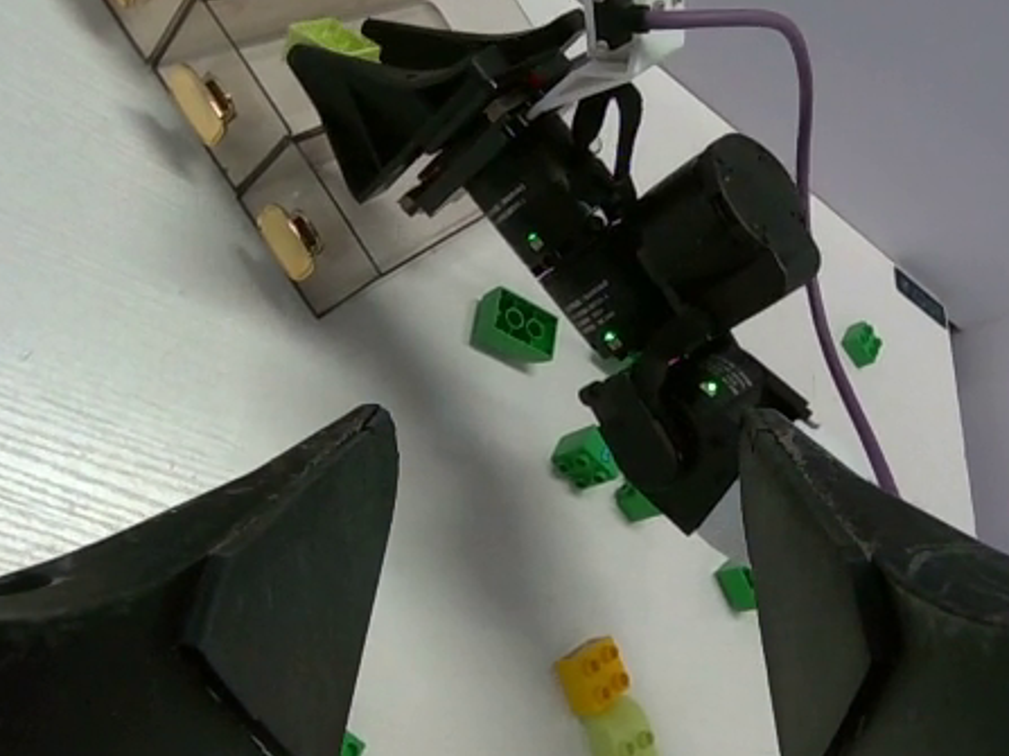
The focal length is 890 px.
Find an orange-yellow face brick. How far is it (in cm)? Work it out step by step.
Pixel: (592, 673)
Opposite edges: (579, 648), (608, 707)
Apparent span = √((608 − 579)² + (707 − 648)²) = 66 px
Physical span ≈ 3.6 cm
Depth = focal length × physical span / apparent span = 890 × 3.6 / 66 = 48.5 cm
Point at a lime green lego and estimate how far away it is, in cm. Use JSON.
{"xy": [621, 736], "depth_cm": 49.4}
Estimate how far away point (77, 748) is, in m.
0.06
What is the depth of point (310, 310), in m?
0.47
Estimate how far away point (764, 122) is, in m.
0.84
